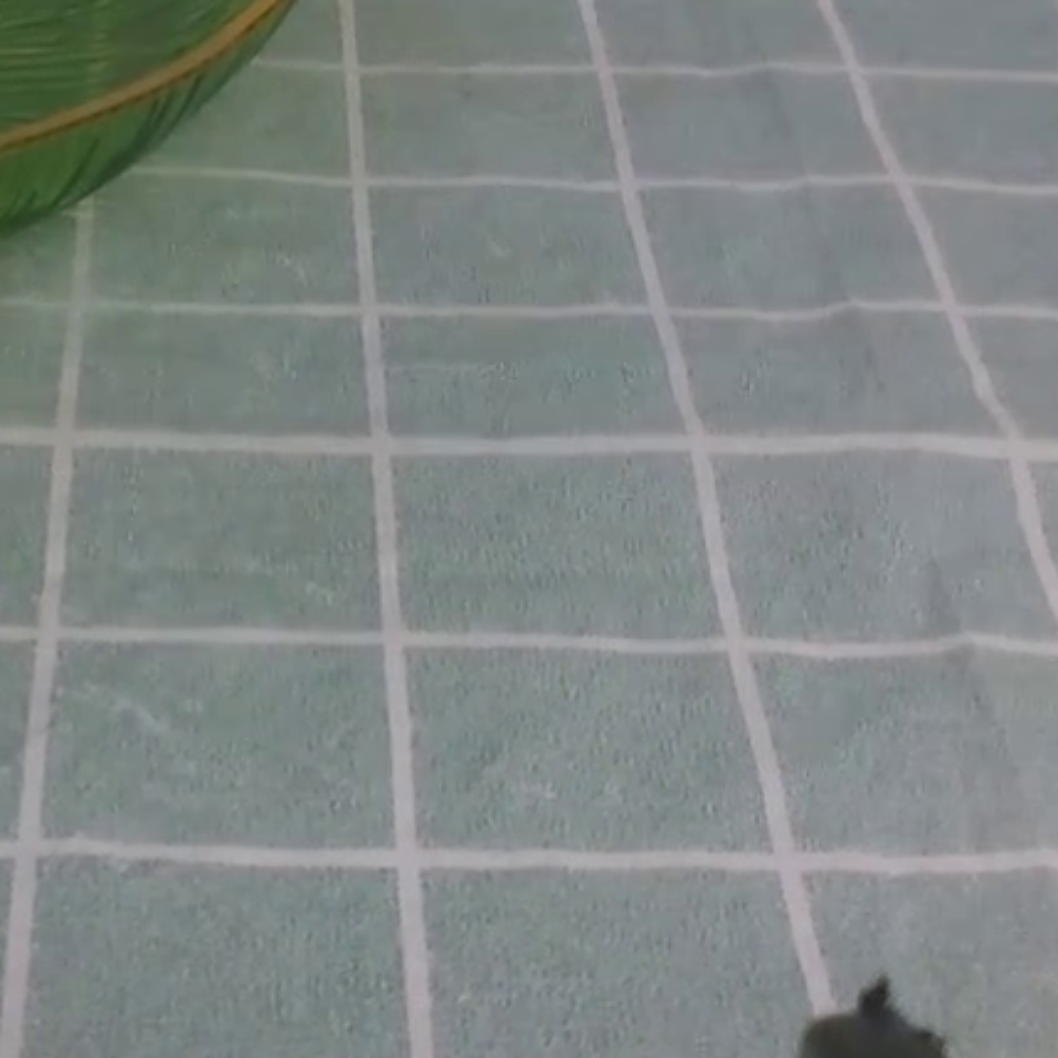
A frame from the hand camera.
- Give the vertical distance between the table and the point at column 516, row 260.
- Relative to the table, the height of the point at column 516, row 260 is 0.0 cm.
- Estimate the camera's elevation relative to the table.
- The lens's height over the table is 21.4 cm.
